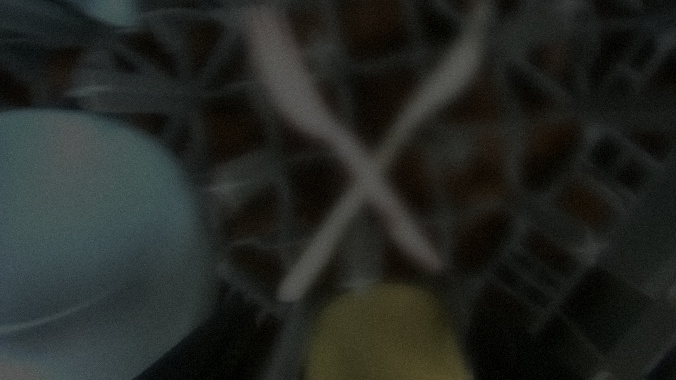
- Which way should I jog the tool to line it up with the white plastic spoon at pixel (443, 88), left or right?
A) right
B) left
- A) right
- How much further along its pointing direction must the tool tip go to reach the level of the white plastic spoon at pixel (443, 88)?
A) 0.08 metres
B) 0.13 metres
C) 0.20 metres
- B) 0.13 metres
